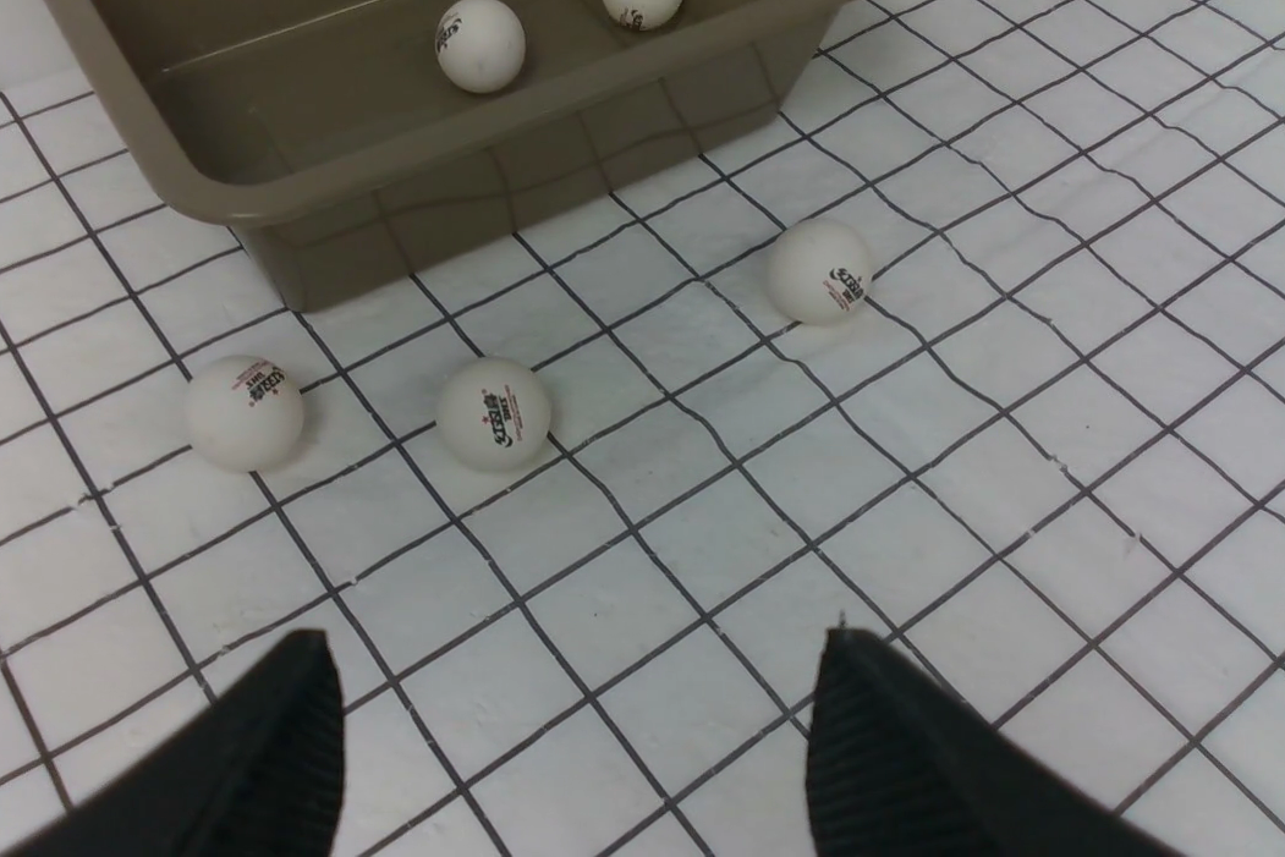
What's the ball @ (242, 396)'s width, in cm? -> Approximately 3.9 centimetres.
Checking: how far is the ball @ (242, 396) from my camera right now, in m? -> Approximately 0.366 metres.
